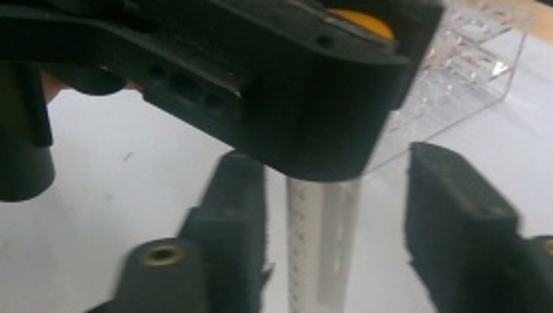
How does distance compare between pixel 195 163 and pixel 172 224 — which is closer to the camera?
pixel 172 224

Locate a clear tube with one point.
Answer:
(318, 270)

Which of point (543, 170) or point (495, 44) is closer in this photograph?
point (543, 170)

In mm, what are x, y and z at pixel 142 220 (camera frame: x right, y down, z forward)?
(-86, 42, 297)

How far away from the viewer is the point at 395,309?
9.14 inches

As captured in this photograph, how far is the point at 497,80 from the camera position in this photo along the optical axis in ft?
1.195

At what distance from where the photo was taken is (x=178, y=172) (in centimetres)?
32.7

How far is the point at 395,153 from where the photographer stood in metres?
0.315

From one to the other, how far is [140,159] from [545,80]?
0.327 metres

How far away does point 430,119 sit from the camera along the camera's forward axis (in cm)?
33.7

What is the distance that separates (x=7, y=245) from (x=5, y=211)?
0.102ft

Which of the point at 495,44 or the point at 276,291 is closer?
the point at 276,291

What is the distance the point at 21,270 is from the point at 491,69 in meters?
0.373

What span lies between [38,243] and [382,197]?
22.0 centimetres

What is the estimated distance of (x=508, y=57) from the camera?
15.36 inches

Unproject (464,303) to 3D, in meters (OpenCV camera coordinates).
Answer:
(0.033, 0.026, 0.077)

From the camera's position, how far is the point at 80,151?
353mm

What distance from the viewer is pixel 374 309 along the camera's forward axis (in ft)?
0.766
